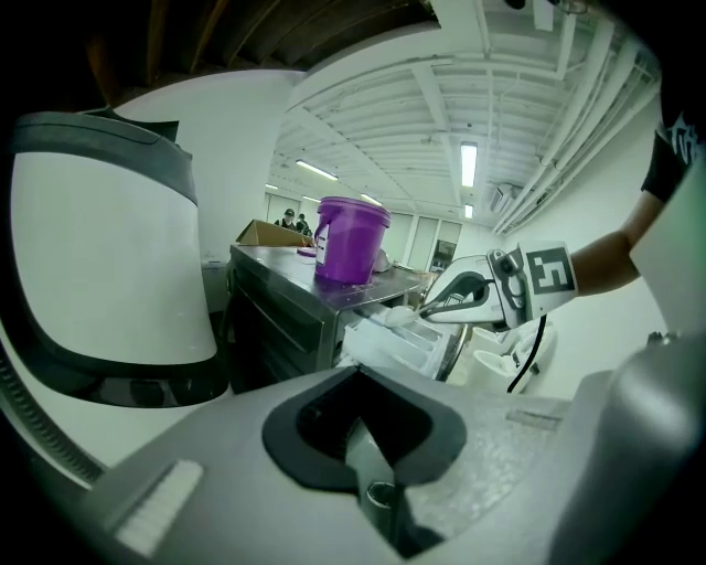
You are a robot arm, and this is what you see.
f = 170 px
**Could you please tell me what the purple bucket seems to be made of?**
Plastic

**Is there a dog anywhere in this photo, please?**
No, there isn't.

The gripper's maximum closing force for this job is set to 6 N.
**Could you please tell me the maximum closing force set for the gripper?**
The maximum closing force is set to 6 N.

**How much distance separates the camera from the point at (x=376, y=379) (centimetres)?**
9.0 cm

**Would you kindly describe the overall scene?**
This is a wide-angle view of a bright indoor room with white walls and a white ceiling with exposed beams and pipes. A purple bucket and a cardboard box sit on a metal-topped surface, and a person's arm reaches in from the right beside a handheld gripper device. A couple of people can be seen in the background.

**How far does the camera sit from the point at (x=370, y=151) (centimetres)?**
261.6 cm

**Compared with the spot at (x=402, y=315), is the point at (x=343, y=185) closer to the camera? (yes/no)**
No

